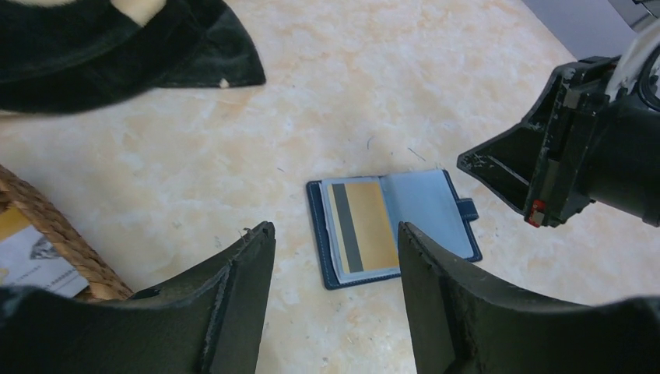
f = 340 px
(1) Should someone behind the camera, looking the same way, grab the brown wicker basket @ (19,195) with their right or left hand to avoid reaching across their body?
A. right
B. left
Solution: B.
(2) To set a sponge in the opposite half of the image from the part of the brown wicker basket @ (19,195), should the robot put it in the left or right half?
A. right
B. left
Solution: A.
